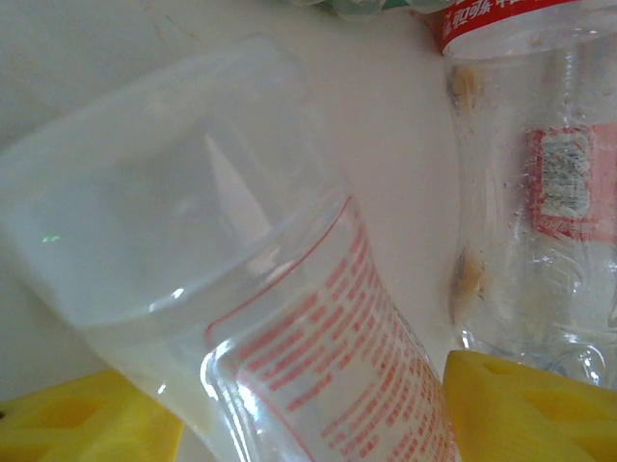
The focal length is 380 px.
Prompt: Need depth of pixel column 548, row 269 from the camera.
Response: 16 centimetres

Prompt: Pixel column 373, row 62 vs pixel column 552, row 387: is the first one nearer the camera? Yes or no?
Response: No

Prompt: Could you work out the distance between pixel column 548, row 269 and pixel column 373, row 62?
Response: 12 centimetres

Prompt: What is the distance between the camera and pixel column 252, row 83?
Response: 10 centimetres

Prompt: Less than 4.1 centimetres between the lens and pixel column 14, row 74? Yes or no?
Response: No

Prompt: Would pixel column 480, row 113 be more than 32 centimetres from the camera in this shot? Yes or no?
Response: No

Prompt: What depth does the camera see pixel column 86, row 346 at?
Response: 9 centimetres

